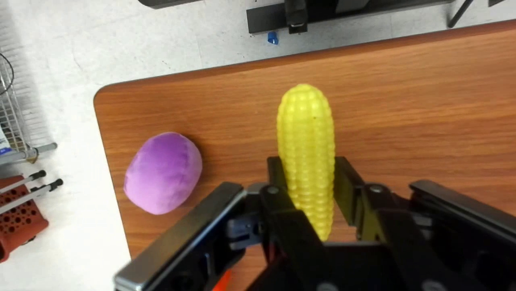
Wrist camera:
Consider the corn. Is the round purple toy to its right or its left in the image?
Left.
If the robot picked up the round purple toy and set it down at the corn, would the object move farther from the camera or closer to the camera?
Closer.
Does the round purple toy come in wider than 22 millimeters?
Yes.
